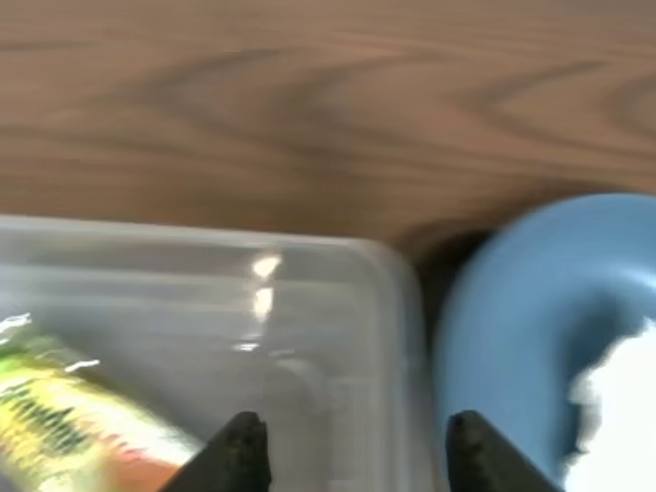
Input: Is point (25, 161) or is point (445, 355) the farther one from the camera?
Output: Point (25, 161) is the more distant one.
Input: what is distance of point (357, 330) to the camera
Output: Estimated at 0.272 m.
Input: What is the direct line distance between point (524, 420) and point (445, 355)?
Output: It comes to 0.067 m.
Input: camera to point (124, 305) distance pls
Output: It's 0.268 m away.
